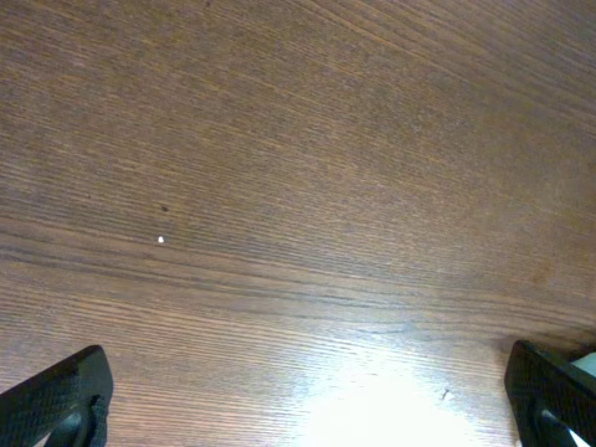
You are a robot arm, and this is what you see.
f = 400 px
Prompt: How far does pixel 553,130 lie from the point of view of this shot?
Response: 27.4 cm.

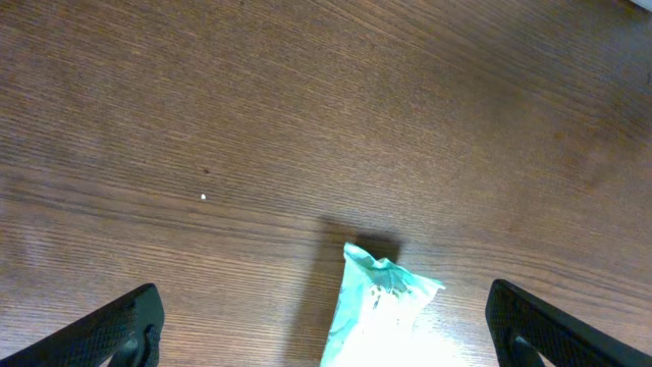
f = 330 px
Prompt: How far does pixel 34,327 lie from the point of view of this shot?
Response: 19.5 cm.

